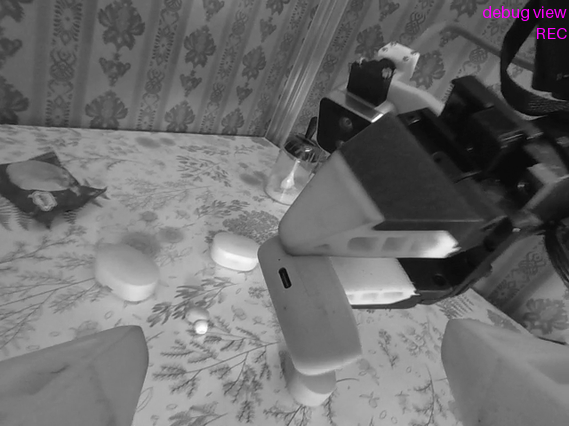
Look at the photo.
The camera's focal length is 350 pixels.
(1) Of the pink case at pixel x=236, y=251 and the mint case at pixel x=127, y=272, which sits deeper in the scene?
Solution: the pink case
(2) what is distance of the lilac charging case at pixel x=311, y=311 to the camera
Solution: about 11.9cm
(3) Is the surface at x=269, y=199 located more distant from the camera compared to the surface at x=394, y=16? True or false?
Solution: false
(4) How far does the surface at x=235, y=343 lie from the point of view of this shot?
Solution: about 31.5cm
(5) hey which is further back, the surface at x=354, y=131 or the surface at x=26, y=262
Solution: the surface at x=26, y=262
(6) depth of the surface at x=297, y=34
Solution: about 75.6cm
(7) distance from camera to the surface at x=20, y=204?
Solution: about 33.4cm
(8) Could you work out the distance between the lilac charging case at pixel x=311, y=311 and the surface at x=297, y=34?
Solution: about 76.8cm
